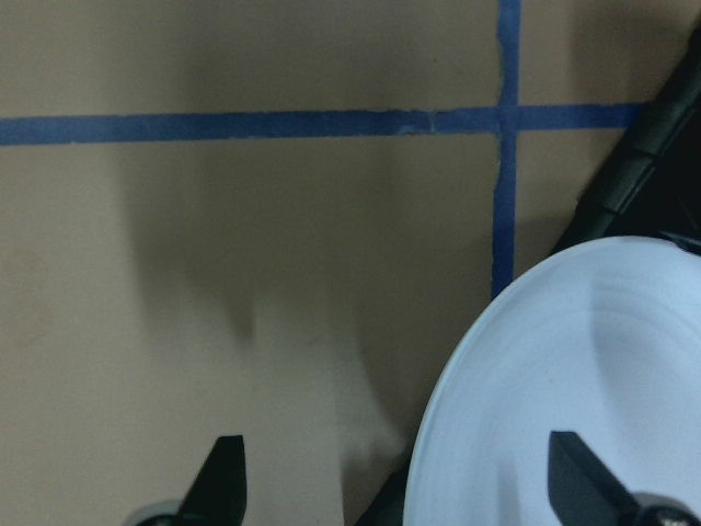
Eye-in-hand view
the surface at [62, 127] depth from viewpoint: 191 mm
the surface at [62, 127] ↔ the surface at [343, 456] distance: 180 mm
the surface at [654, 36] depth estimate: 217 mm
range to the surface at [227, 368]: 219 mm
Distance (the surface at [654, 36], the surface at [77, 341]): 275 mm
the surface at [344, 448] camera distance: 234 mm
